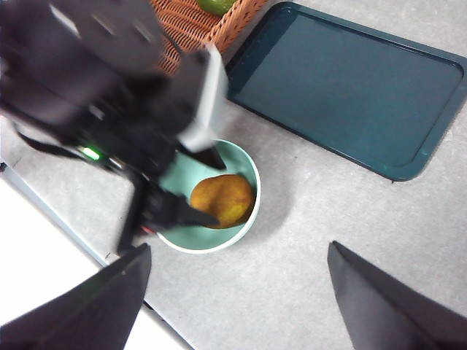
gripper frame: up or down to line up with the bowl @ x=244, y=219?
down
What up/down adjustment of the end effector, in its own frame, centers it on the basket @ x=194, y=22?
up by 10.5 cm
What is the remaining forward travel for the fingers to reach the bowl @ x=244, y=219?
19.7 cm
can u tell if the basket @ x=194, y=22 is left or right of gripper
left
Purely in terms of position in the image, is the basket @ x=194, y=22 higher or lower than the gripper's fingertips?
higher
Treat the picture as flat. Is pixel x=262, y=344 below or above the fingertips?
below
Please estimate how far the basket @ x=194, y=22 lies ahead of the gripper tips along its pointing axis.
42.8 cm
